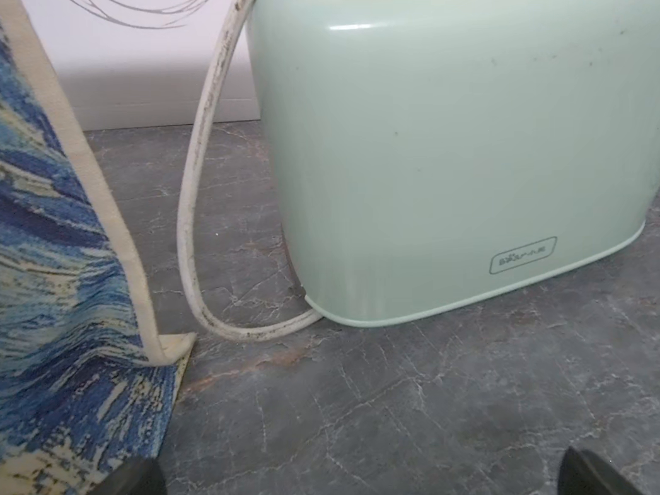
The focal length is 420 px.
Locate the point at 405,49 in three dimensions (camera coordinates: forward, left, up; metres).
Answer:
(0.139, -0.026, 0.062)

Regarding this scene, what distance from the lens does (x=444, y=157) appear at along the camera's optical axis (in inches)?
6.58

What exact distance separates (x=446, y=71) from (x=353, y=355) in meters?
0.147

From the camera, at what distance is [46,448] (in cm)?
18.6

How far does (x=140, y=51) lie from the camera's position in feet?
1.484

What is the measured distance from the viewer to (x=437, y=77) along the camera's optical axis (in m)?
0.145

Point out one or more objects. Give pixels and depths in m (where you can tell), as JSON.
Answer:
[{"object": "white cord", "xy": [189, 186]}, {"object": "mint toaster", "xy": [456, 151], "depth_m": 0.166}]

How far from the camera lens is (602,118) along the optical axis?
0.570 ft

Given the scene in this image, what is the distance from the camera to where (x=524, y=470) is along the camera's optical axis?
7.25 inches

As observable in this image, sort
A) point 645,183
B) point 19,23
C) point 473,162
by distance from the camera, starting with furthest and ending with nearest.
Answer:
point 645,183 → point 473,162 → point 19,23

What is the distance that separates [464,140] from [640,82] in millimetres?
82

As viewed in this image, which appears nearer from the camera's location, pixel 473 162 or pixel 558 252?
pixel 473 162

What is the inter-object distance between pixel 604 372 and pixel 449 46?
0.174 metres

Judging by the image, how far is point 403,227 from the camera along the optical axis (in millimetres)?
188

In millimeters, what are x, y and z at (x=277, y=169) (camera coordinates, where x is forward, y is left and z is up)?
(204, 24, 35)

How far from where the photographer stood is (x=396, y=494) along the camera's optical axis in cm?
18.5

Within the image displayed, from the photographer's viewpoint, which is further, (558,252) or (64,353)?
(558,252)

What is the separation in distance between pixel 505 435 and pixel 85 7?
0.503m
